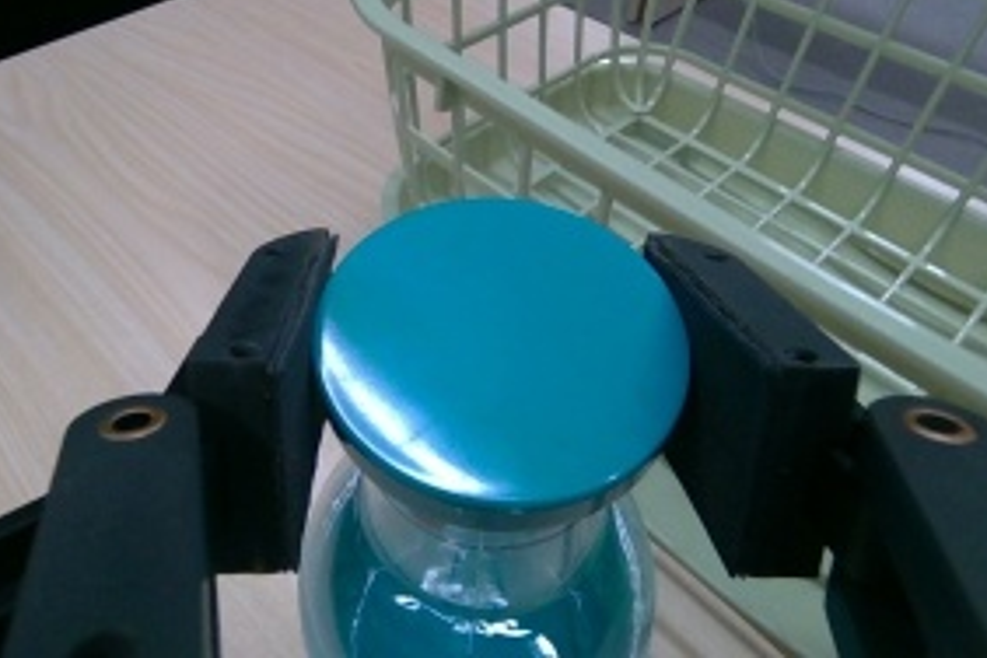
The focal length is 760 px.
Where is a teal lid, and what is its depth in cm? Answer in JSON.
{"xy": [502, 351], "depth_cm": 7.6}
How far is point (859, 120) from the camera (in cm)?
147.4
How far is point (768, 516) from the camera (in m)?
0.07
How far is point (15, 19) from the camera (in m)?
1.25
